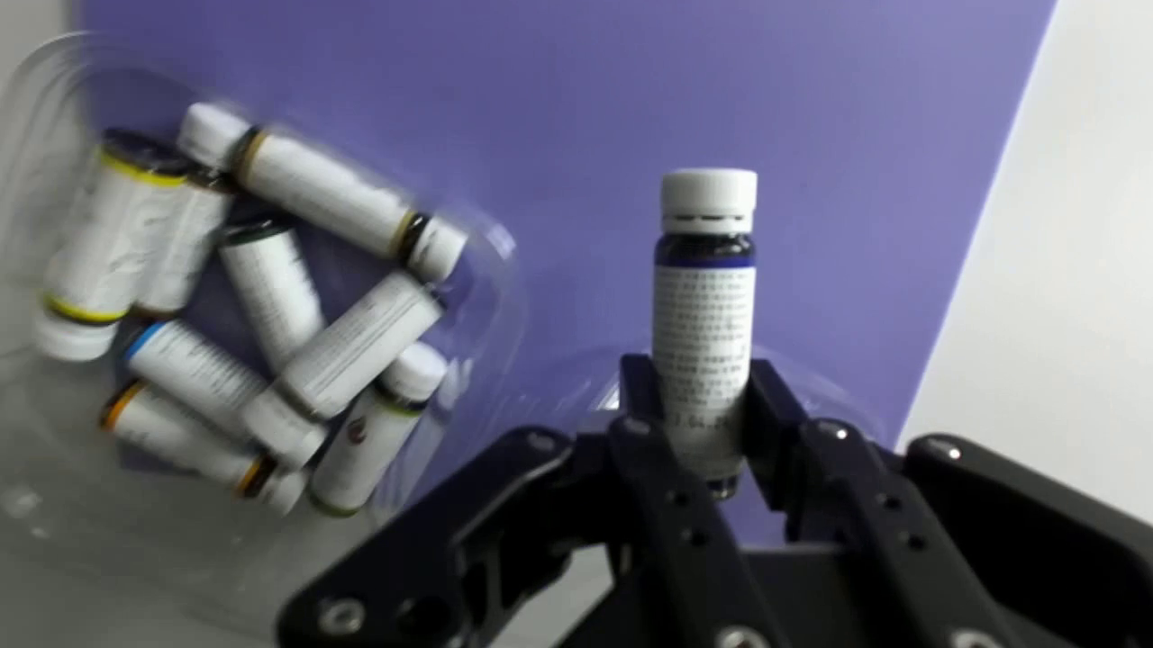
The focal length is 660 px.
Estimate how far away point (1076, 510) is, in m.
0.103
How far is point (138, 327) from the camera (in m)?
0.237
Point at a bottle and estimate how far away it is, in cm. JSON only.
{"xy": [703, 314], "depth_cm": 14.7}
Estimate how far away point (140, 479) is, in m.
0.281
